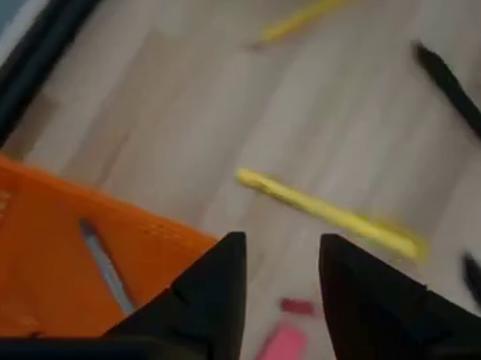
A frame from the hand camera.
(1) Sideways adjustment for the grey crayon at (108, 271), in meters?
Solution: Roughly 0.098 meters left for the grey crayon at (108, 271).
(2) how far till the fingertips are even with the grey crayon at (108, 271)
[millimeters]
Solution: Around 136 millimeters forward.
